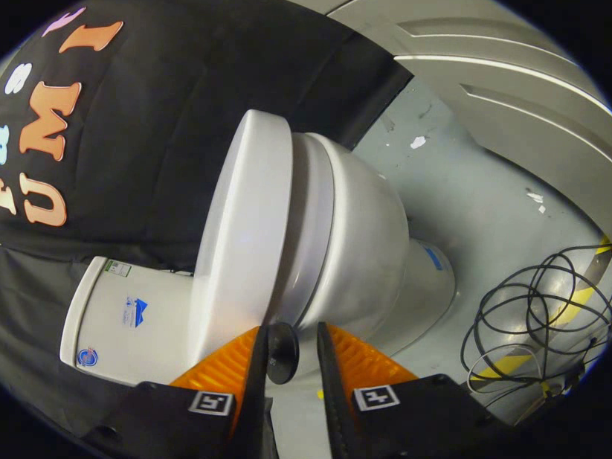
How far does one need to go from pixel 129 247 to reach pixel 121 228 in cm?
15.6

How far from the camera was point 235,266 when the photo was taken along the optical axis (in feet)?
0.43

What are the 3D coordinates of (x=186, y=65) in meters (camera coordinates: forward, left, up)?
(0.577, 0.397, 0.656)

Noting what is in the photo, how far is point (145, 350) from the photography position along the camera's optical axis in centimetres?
36.6

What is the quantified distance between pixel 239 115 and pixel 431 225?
76.5 centimetres

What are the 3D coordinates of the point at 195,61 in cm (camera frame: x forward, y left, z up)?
(57.5, 36.4, 67.0)

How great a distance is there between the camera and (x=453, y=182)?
1.644ft

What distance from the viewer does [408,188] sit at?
624 millimetres

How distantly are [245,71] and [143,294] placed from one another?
0.86 m

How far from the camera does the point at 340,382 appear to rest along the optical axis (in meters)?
0.08

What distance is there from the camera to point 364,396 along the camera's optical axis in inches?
2.57

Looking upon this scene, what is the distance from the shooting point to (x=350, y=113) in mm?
875

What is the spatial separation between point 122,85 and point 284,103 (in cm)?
64.0

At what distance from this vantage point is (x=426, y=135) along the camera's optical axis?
1.962ft

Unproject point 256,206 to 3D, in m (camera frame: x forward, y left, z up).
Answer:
(0.138, 0.028, 0.015)

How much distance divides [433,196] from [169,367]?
74.9 cm

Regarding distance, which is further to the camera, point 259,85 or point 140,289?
point 259,85

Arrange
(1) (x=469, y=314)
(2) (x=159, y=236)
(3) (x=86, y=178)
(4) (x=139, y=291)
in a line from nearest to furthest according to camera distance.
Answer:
(1) (x=469, y=314), (4) (x=139, y=291), (3) (x=86, y=178), (2) (x=159, y=236)

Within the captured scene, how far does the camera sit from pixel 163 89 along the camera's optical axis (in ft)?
2.02

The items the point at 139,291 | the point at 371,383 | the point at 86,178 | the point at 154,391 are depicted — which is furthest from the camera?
the point at 86,178

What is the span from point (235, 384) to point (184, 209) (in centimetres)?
112.0

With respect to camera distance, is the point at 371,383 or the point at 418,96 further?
the point at 418,96

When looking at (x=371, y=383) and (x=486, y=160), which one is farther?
(x=486, y=160)
